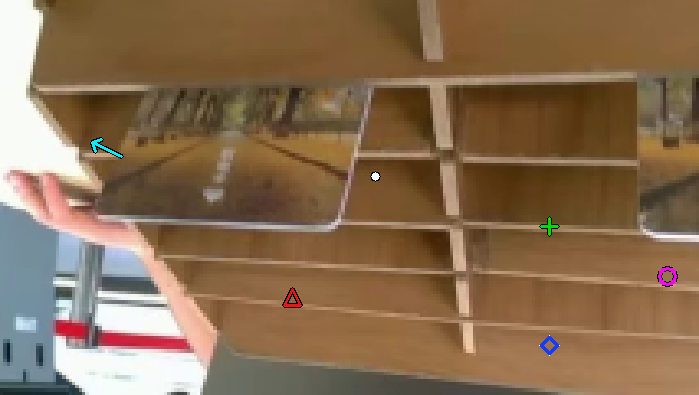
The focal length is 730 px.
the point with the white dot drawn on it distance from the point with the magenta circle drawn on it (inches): 3
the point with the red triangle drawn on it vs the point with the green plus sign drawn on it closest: point with the green plus sign drawn on it
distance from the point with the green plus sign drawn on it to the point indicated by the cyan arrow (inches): 4
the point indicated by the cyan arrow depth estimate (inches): 7
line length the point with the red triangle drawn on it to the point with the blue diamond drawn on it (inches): 3
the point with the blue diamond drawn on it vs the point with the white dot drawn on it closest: point with the white dot drawn on it
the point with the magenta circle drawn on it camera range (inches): 7
